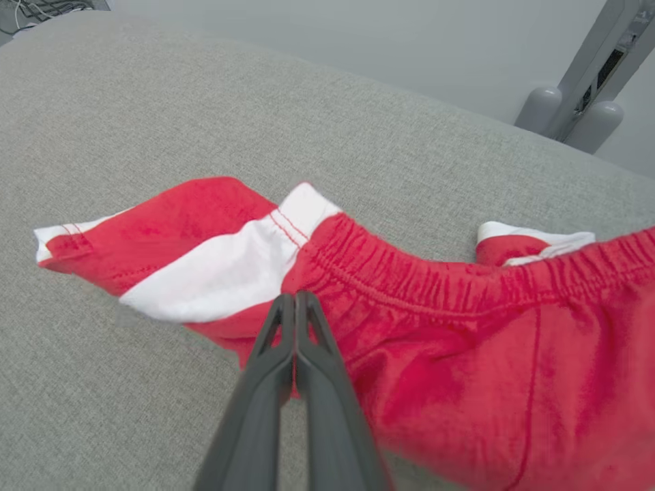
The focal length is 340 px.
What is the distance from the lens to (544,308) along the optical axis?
5.69 inches

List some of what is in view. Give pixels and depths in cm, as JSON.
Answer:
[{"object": "garment", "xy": [467, 320], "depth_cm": 14.2}]

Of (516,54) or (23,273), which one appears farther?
(516,54)

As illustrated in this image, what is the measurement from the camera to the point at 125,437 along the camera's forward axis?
145 millimetres

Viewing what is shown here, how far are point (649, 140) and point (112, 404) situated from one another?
63.6cm

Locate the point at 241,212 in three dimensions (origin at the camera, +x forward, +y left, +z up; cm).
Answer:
(17.4, 4.5, 1.7)

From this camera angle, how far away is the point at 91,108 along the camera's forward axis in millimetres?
278

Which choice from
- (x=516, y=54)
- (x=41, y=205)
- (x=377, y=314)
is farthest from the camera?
(x=516, y=54)

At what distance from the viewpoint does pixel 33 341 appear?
0.560ft

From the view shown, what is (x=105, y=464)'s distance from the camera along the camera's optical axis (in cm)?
14.0

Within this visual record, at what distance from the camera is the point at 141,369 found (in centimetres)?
16.0

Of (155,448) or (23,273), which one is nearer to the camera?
(155,448)

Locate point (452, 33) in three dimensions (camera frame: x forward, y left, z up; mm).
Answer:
(480, -163, 280)

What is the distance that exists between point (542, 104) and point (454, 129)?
31.8 cm

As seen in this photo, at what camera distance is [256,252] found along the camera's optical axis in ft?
0.393

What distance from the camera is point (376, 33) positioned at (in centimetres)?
53.2

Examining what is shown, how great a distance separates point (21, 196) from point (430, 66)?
531 millimetres

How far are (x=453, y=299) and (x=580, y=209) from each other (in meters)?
0.126
